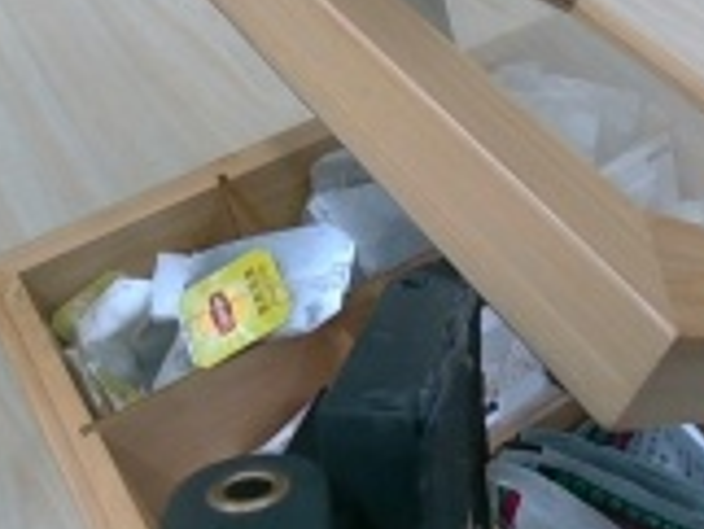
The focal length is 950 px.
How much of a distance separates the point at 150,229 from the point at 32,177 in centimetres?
15.5

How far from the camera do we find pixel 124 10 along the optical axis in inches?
21.50

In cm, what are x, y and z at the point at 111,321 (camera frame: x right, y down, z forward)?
(-7.3, 1.8, 32.6)

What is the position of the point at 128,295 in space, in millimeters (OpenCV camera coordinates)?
(-68, 10, 326)

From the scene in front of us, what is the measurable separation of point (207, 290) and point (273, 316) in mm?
25

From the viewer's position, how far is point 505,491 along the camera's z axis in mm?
243

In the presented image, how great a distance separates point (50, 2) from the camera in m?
0.560

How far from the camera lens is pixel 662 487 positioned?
0.753ft

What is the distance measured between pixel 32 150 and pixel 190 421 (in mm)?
231

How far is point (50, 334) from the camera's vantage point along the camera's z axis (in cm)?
30.6

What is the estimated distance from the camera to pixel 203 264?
309 mm

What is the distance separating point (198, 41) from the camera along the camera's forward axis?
1.701 feet

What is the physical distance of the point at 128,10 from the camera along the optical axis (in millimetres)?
546

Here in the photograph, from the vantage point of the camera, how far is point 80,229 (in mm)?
329

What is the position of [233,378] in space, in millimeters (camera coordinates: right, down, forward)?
(-32, 33, 288)
